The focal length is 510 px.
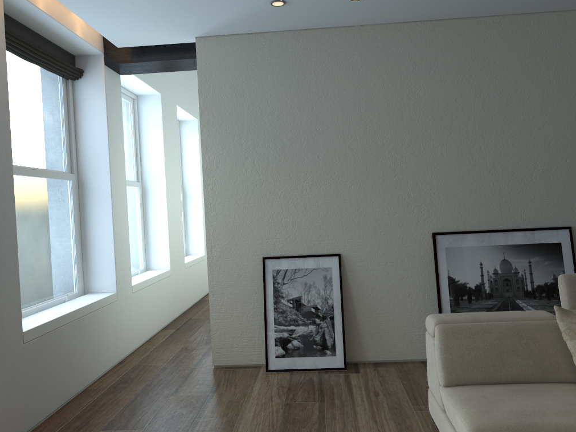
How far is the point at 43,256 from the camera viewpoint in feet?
14.0

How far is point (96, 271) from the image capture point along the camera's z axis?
16.3 ft

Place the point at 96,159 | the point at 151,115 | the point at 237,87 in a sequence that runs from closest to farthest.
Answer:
the point at 237,87 < the point at 96,159 < the point at 151,115

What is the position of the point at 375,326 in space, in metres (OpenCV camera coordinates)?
(0.78, 0.98, 4.51)

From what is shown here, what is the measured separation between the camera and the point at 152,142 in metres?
6.70

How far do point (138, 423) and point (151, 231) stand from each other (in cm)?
358

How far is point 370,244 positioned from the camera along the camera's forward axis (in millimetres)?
4495

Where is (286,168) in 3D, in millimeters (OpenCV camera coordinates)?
(-15, -421, 4531)

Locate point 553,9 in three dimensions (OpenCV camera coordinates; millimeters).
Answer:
(2271, -1761, 4319)

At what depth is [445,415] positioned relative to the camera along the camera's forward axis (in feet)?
9.34

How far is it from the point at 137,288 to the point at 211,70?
2478 millimetres

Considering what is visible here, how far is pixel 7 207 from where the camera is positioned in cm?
328

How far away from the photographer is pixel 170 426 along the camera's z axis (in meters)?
3.37

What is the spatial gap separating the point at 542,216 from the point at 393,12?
216 centimetres

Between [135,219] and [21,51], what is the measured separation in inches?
111

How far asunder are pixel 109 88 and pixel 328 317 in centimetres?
307

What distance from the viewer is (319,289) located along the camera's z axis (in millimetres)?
4468

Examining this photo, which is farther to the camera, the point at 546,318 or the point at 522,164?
the point at 522,164

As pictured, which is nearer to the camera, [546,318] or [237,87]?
[546,318]

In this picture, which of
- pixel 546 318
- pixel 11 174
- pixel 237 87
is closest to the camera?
pixel 546 318

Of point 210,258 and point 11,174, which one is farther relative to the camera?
point 210,258

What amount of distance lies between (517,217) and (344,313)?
172 cm

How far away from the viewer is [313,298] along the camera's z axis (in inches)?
176
